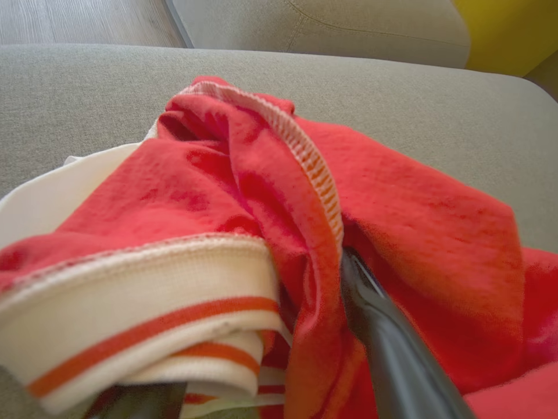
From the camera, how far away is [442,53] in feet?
1.821

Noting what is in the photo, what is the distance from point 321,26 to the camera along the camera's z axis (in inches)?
16.88

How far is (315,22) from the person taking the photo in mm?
424

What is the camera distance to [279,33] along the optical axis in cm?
44.1

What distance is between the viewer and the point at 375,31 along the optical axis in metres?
0.465
